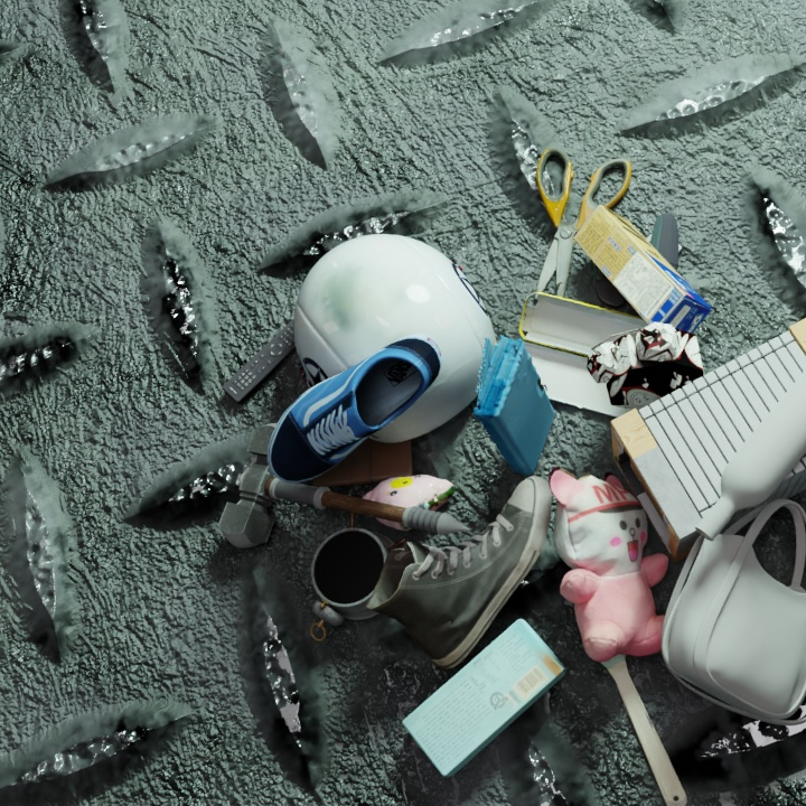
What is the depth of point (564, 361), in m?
1.217
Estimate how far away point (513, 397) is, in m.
1.101
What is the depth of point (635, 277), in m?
1.177
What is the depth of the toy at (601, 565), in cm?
112.0
